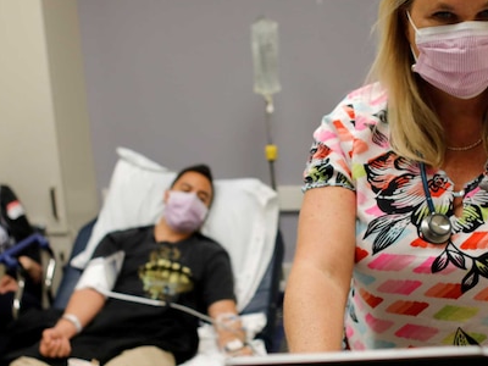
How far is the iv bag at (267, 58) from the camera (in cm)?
333.4
